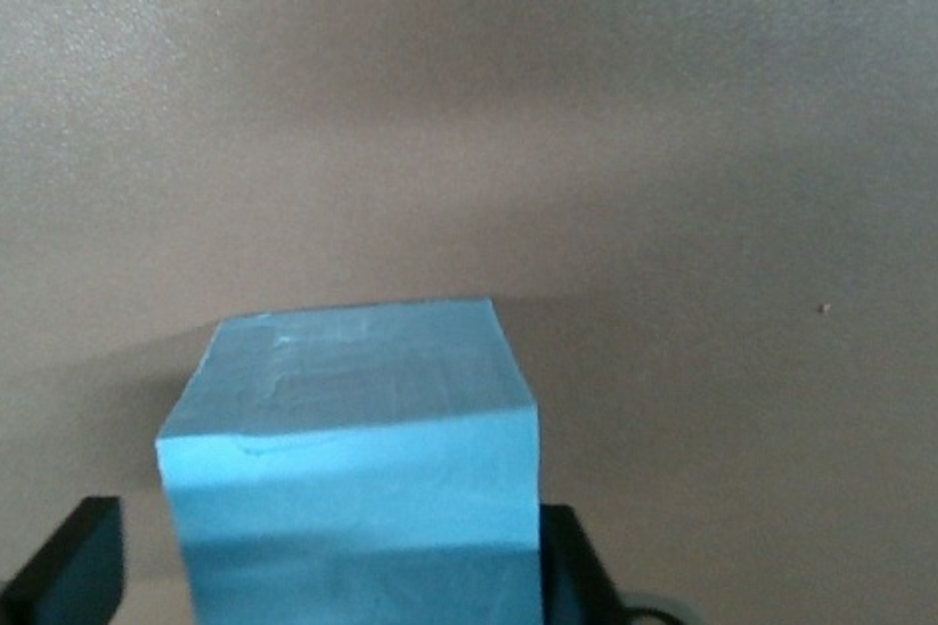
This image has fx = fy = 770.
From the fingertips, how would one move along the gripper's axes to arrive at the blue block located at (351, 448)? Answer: It's 0.7 cm right, 3.9 cm up and 4.6 cm back.
